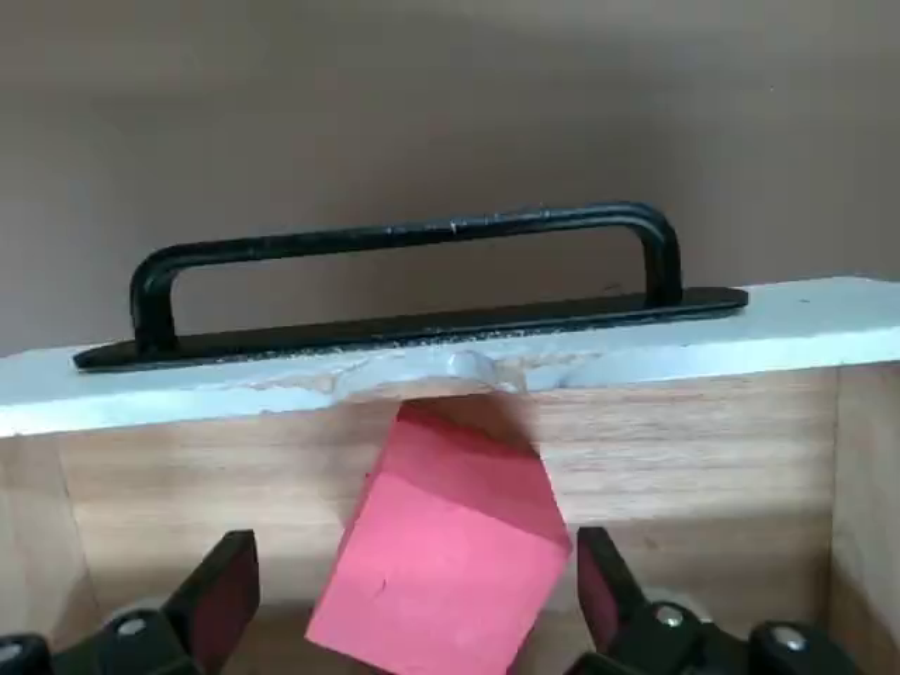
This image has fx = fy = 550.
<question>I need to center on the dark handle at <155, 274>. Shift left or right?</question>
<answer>left</answer>
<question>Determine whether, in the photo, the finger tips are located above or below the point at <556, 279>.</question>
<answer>below</answer>
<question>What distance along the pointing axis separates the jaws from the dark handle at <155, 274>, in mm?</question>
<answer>16</answer>
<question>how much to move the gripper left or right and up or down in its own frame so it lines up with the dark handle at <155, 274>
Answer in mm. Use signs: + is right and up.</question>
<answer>[-81, 73]</answer>
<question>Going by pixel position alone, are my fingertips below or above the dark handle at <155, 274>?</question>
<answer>below</answer>
